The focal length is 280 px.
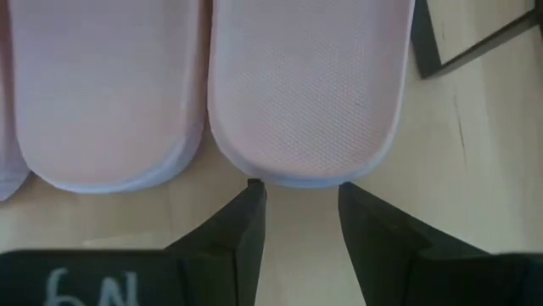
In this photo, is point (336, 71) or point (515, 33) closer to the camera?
point (336, 71)

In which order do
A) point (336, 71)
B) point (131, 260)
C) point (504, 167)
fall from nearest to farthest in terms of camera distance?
1. point (131, 260)
2. point (336, 71)
3. point (504, 167)

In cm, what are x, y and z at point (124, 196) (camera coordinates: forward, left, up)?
(13.7, 7.4, -2.2)

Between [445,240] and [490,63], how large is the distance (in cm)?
11.3

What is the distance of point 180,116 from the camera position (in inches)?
4.47

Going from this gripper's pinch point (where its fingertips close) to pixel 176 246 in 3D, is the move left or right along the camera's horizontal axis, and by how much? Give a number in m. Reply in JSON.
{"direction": "left", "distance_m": 0.031}

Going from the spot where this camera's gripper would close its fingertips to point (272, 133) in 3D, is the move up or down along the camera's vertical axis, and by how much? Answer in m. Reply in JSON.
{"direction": "up", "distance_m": 0.026}

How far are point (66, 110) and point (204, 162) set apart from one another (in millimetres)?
62

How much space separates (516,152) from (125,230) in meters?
0.194

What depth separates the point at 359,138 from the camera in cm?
10.1

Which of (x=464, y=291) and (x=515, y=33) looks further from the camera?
(x=515, y=33)

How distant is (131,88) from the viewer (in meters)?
0.115

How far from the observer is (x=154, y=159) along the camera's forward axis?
0.113 meters

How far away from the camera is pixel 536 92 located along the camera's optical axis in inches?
5.10

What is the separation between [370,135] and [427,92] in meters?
0.055

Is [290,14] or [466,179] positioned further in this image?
[466,179]

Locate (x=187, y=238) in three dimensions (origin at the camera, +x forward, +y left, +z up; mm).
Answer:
(64, 20, -20)

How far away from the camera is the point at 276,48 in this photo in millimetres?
108

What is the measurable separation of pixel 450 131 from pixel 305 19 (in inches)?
3.43

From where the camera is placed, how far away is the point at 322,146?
10.2cm

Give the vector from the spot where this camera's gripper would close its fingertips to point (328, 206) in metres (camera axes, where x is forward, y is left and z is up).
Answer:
(0.023, -0.017, -0.007)

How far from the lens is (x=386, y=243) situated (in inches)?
2.84

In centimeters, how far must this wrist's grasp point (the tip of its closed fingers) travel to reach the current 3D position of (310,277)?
4.7

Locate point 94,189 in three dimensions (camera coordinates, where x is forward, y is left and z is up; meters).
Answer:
(0.114, 0.074, -0.015)

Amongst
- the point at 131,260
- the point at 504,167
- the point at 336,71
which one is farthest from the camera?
the point at 504,167

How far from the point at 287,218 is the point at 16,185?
0.432 feet

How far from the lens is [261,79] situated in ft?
0.352
